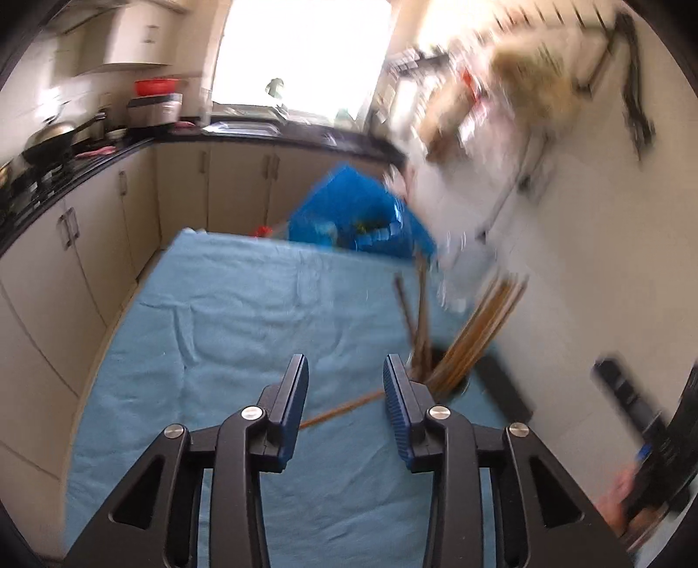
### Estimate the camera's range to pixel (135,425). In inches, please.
The camera is 8.6 in from pixel (135,425).

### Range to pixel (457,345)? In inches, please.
Roughly 12.2 in from the viewpoint.

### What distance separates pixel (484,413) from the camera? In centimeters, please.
The depth is 36.7 cm.

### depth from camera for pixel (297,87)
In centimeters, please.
It's roughly 148.4 cm from the lens.

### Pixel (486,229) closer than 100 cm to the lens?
yes

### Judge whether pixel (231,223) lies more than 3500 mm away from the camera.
no

